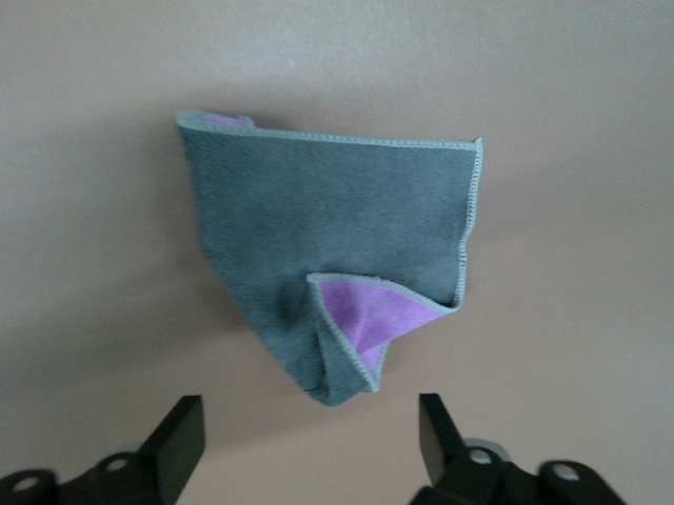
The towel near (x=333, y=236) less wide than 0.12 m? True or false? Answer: False.
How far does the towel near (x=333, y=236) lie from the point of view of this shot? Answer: 0.262 m.
